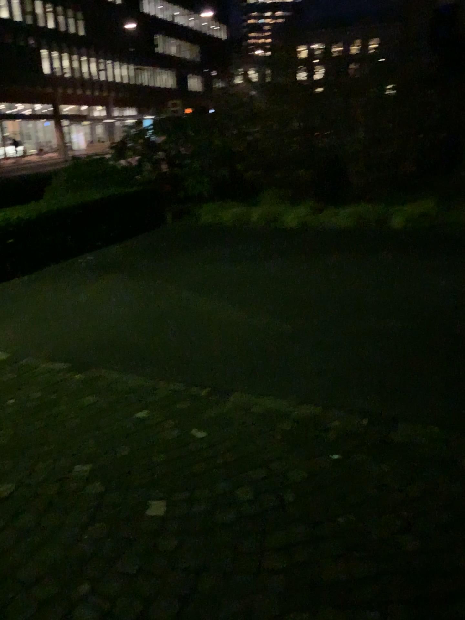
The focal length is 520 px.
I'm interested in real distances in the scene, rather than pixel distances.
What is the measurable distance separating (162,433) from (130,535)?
734 millimetres

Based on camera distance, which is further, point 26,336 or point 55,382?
point 26,336

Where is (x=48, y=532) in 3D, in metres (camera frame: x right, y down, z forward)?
(-0.73, 0.92, 2.06)

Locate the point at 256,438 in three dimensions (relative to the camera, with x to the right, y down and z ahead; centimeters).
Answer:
(13, 69, 263)

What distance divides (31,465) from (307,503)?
4.37 feet

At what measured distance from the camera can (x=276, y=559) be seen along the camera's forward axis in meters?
1.86

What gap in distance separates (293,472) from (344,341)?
1618mm

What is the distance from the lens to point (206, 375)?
11.1 ft

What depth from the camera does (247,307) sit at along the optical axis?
15.4 feet

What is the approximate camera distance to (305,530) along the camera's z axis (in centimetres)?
200

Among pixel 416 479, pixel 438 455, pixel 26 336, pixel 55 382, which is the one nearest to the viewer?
pixel 416 479

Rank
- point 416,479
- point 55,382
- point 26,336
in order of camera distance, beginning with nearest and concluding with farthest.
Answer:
point 416,479 < point 55,382 < point 26,336

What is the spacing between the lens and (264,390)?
3143mm

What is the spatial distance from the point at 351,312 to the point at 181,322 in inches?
56.9

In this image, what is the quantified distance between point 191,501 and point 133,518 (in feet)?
0.81

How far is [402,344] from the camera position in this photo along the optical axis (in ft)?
12.1

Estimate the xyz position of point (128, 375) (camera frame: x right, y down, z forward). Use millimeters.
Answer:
(-685, 480, 3428)

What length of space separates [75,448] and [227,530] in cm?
99

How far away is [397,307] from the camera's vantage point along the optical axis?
14.6 feet

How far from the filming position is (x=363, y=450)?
8.14ft

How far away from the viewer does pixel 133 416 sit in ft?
9.52
